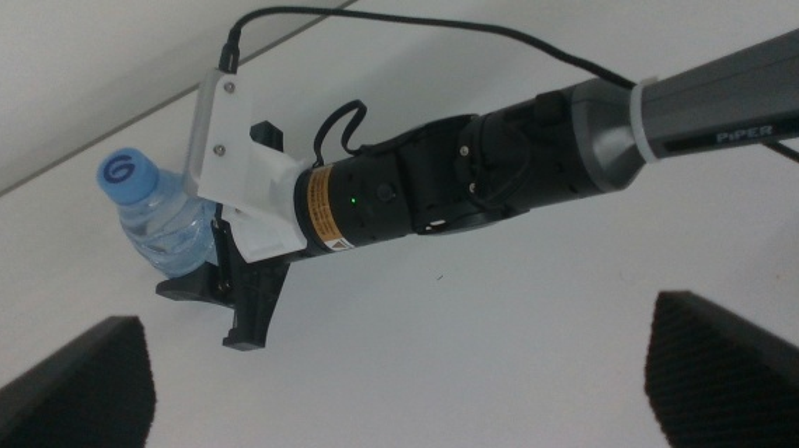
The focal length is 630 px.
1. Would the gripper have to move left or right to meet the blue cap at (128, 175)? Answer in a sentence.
Relative to the gripper, the blue cap at (128, 175) is on the left.
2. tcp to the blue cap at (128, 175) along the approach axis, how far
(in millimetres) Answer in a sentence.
Along the gripper's pointing direction, the blue cap at (128, 175) lies ahead of the fingertips by 256 millimeters.
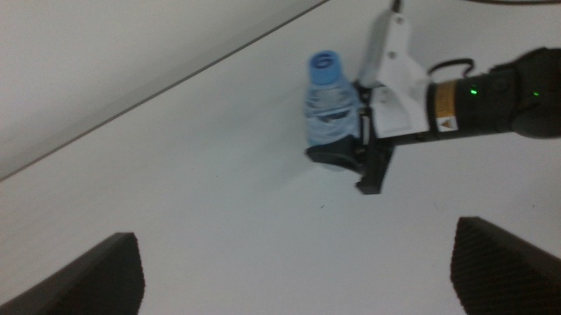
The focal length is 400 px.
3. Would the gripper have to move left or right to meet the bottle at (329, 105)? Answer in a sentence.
Relative to the gripper, the bottle at (329, 105) is on the right.
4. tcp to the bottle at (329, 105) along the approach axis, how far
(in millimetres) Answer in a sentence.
Along the gripper's pointing direction, the bottle at (329, 105) lies ahead of the fingertips by 273 millimeters.
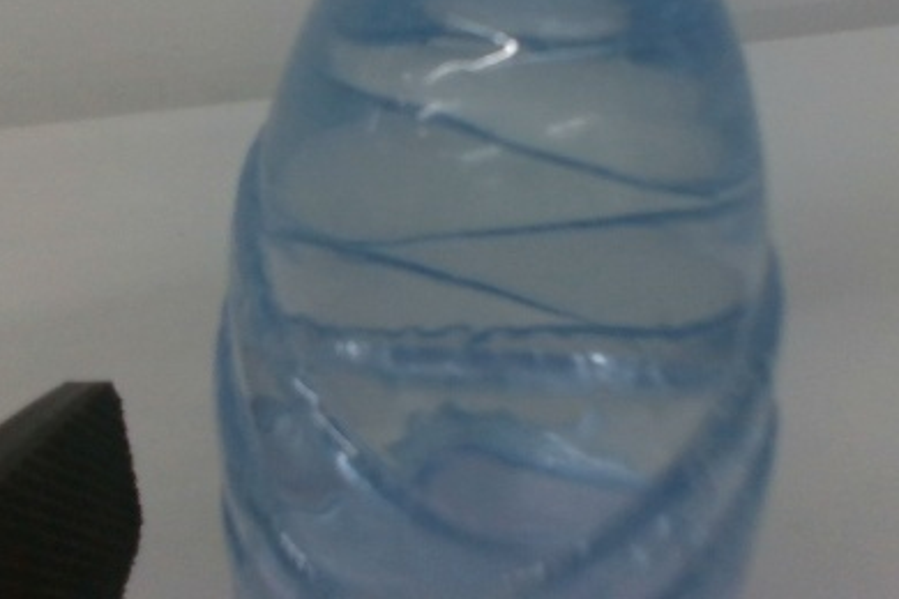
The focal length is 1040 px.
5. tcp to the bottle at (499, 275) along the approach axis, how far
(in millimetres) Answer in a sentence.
Along the gripper's pointing direction, the bottle at (499, 275) lies ahead of the fingertips by 144 millimeters.
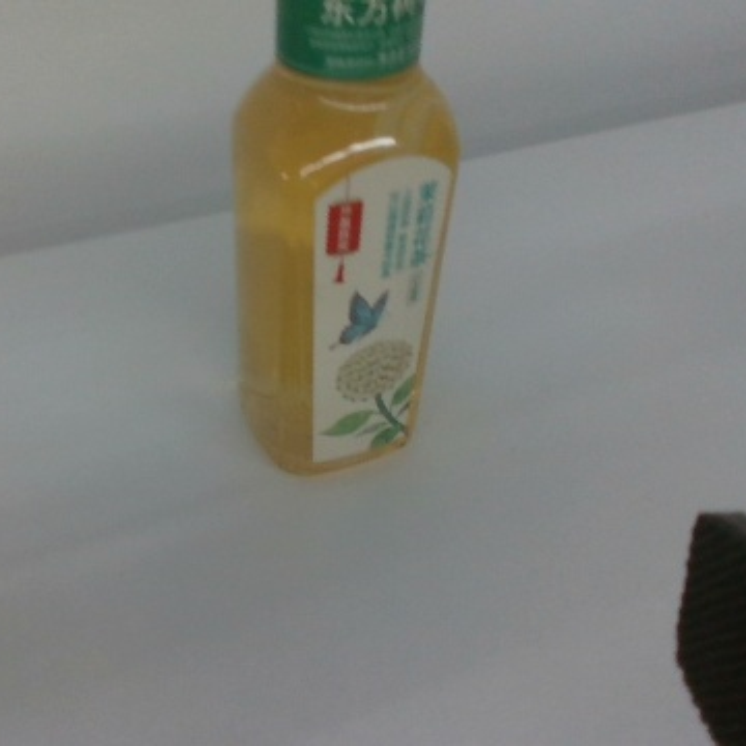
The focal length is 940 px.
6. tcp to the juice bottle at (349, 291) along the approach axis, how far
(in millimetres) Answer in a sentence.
Along the gripper's pointing direction, the juice bottle at (349, 291) lies ahead of the fingertips by 175 millimeters.
